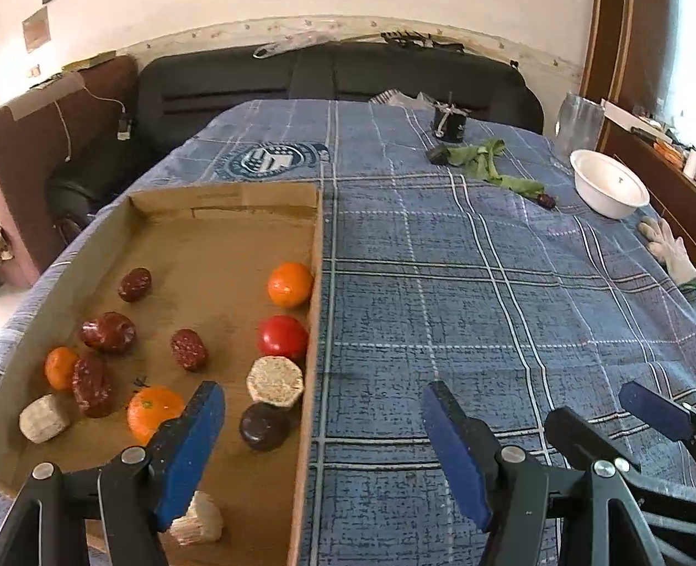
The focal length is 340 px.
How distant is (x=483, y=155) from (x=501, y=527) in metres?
0.51

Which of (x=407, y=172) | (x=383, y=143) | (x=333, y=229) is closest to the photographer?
(x=333, y=229)

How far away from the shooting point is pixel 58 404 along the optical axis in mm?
142

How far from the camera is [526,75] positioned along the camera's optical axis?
122.1 cm

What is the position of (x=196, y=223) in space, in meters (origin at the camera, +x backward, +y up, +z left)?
(-0.307, 0.060, 0.148)

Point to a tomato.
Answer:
(283, 337)

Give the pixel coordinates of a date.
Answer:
(91, 385)

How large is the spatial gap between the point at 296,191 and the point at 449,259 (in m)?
0.15

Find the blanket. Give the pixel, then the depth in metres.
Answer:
[491, 283], 0.277 metres

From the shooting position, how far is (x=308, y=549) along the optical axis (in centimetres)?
12.7

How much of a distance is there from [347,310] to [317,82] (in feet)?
4.08

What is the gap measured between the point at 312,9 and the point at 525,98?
99.5 cm

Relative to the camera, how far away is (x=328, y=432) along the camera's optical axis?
176mm

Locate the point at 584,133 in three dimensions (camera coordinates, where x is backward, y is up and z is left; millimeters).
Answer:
(-461, 271, -432)

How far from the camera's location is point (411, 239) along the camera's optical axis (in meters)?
0.31

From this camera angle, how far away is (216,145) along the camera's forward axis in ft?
1.52

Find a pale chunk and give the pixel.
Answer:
(198,520)

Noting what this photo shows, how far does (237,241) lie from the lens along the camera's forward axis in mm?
289

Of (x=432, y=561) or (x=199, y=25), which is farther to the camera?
(x=199, y=25)

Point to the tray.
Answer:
[288, 485]

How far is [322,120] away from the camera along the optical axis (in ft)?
1.84

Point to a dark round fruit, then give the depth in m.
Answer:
[264, 425], 0.156 m

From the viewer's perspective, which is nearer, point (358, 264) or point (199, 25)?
point (358, 264)
